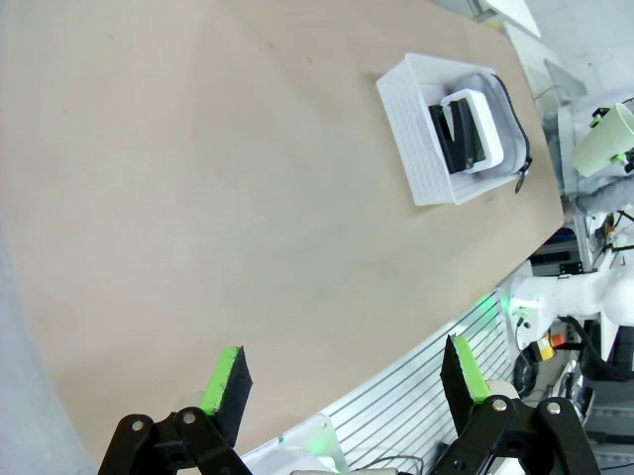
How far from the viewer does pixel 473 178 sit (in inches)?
23.39

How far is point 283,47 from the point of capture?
40.5 centimetres

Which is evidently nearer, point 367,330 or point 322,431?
point 367,330

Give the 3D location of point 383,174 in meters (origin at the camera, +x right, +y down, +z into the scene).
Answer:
(0.090, -0.092, 0.475)

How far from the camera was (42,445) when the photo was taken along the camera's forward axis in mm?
223

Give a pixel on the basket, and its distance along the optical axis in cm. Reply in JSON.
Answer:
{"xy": [412, 140], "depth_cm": 47.0}

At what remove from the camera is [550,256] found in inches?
76.67

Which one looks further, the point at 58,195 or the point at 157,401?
the point at 157,401

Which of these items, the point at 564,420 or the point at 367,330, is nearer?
the point at 564,420

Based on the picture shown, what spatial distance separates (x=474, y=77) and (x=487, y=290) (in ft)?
1.254

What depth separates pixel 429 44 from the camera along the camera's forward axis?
0.593 m

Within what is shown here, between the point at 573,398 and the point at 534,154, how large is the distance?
0.867m

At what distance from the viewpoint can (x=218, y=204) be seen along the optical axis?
0.344 metres

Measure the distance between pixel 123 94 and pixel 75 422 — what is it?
1.021 feet

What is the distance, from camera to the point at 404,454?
0.637 metres

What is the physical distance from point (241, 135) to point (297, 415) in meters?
0.310

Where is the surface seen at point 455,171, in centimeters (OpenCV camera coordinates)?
(22.7, -11.7, 55.5)

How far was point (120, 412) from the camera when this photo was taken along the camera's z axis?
0.874 feet
